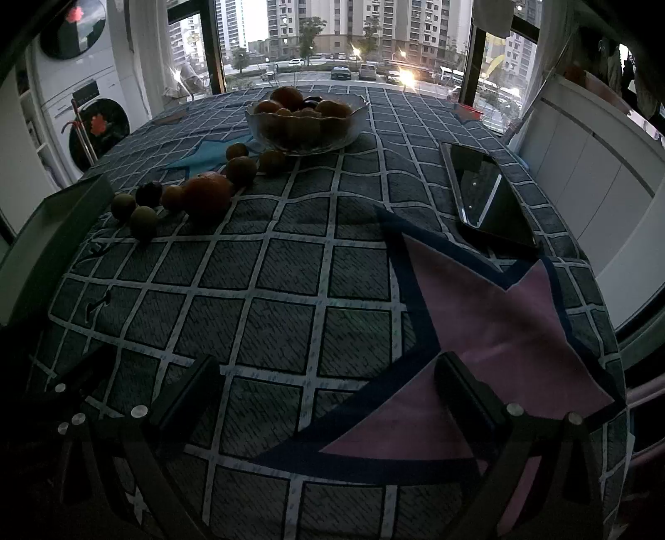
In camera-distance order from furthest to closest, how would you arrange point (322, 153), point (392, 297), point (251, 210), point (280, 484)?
point (322, 153) → point (251, 210) → point (392, 297) → point (280, 484)

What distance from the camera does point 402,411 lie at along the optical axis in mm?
99

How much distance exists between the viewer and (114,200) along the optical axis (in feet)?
0.557

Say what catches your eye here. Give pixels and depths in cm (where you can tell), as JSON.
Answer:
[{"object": "glass bowl", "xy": [301, 125]}, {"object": "white tray", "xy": [53, 220]}, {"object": "dark plum", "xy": [149, 193], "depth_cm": 18.2}, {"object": "dark phone", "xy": [486, 195], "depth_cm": 18.5}]

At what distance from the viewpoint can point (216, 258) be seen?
0.151 meters

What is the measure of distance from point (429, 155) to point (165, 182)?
285 mm

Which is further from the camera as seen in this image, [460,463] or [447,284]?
[447,284]

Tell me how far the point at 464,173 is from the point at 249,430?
26.3 centimetres

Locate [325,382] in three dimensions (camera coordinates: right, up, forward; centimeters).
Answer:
(-0.1, -4.4, 10.9)

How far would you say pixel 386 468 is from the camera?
0.084m

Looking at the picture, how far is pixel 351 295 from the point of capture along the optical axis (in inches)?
5.31

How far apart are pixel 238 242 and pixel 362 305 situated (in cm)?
8.9

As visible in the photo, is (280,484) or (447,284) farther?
(447,284)

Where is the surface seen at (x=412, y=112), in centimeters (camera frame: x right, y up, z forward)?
(14.3, 28.6, 34.0)

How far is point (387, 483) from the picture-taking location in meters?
0.080

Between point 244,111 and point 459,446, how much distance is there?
49.6 cm

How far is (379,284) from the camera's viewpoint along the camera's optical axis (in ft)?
0.455

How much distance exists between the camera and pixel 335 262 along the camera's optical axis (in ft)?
0.485
